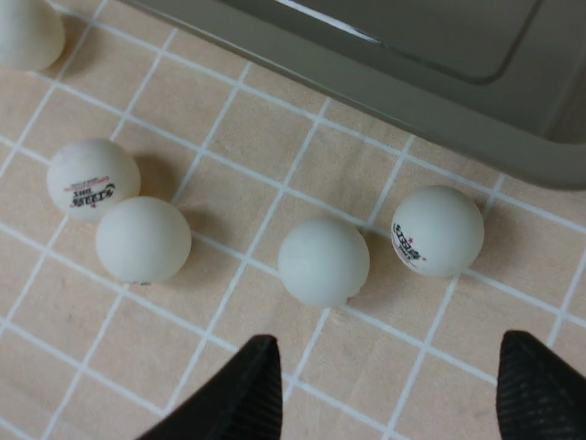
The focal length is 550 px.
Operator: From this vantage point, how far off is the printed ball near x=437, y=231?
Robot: 22 centimeters.
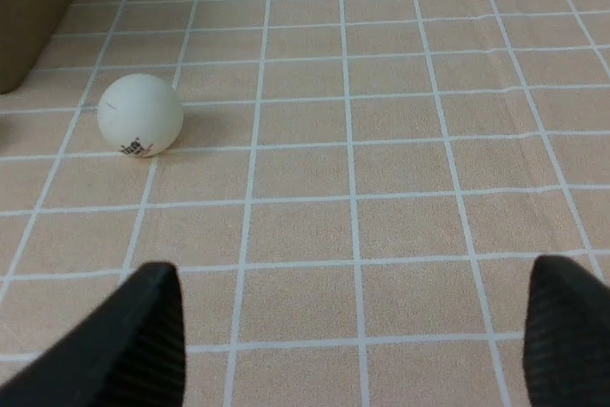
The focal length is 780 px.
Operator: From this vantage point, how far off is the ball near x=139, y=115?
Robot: 36 centimeters.
